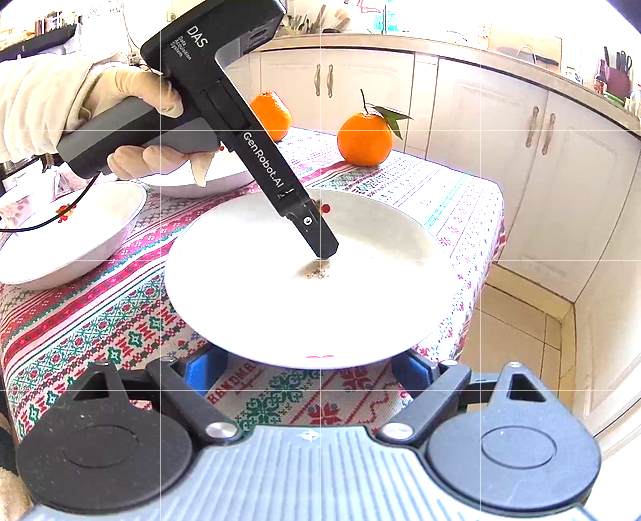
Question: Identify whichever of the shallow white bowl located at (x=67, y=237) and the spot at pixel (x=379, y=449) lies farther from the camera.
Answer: the shallow white bowl located at (x=67, y=237)

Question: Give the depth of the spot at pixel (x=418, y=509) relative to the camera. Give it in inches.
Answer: 1.4 inches

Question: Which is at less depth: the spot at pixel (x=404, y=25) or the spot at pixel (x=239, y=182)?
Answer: the spot at pixel (x=239, y=182)

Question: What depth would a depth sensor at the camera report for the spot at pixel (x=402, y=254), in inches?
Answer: 8.1 inches

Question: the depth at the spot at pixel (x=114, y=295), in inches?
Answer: 7.5 inches

